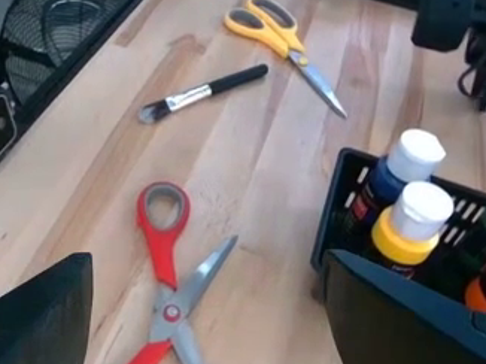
How far apart are the jaw tips and the red scissors located at (169, 309)?
1: 21 centimeters
2: 12 centimeters
3: 7 centimeters
4: 4 centimeters
1: 21 centimeters
